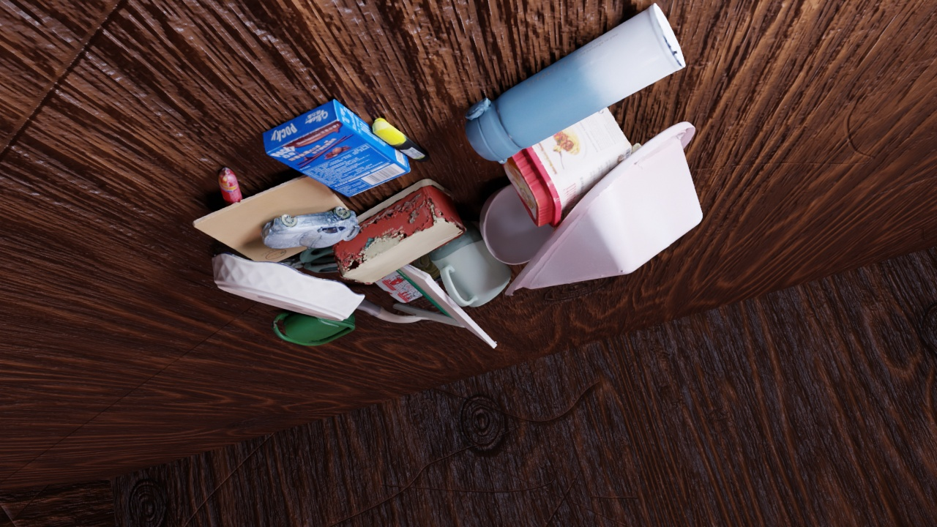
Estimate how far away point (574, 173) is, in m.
0.720
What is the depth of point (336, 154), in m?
0.691
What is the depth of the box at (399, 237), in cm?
89.3
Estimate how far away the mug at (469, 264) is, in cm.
96.9
